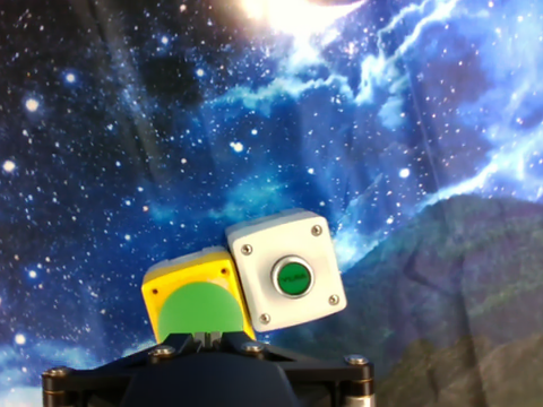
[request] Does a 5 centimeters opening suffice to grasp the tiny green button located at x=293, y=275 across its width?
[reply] yes
